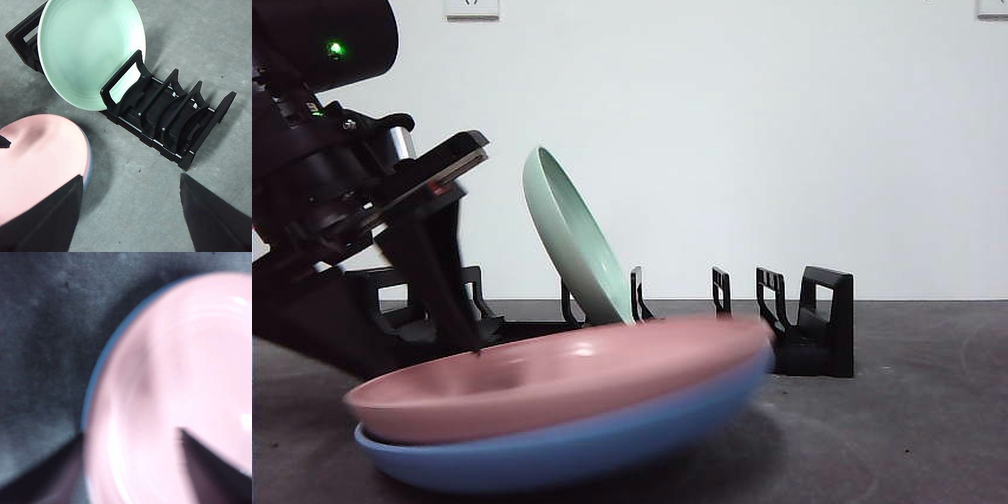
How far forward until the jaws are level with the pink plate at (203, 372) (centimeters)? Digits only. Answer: 7.0
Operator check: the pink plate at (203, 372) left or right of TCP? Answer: right
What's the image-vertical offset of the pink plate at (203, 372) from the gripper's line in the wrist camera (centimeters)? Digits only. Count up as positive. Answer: 1.0
